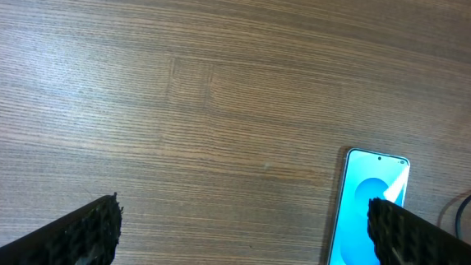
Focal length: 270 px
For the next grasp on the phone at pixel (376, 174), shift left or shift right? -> right
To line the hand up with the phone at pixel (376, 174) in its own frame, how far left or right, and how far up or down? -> 13 cm right, 10 cm down
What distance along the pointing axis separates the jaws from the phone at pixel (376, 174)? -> about 15 cm
